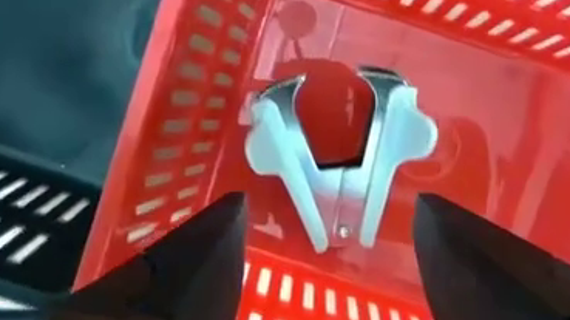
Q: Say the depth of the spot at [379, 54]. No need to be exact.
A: 16 centimeters
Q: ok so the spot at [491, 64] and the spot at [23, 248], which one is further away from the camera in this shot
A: the spot at [491, 64]
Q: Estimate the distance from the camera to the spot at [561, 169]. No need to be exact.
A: 16 centimeters
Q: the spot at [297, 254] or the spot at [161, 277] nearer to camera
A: the spot at [161, 277]
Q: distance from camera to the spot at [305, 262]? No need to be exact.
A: 16 centimeters
